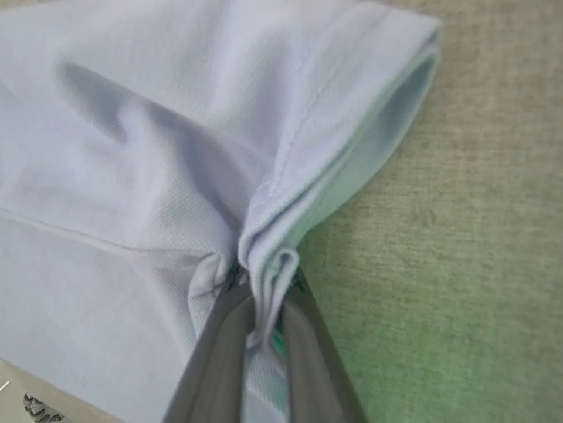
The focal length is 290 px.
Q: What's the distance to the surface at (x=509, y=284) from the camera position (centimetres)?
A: 7.9 cm.
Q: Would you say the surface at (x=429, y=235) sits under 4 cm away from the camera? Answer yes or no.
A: No.
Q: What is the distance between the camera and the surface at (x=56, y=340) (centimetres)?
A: 13.4 cm.
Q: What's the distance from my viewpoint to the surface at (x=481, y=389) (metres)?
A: 0.083 m.
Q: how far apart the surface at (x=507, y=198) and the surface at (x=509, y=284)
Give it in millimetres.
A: 23 mm.
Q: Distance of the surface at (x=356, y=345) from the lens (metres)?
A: 0.093 m.
